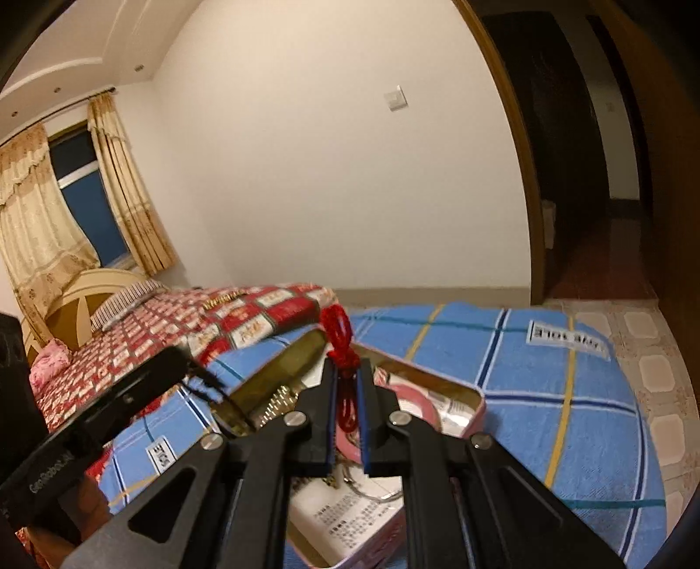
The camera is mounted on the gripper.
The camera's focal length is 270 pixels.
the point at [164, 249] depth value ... 6.0 ft
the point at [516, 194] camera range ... 2.9 ft
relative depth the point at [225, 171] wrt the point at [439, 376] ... 4.8 ft
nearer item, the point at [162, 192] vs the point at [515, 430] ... the point at [515, 430]
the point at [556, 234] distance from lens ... 5.1 ft
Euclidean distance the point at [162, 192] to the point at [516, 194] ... 8.2 ft
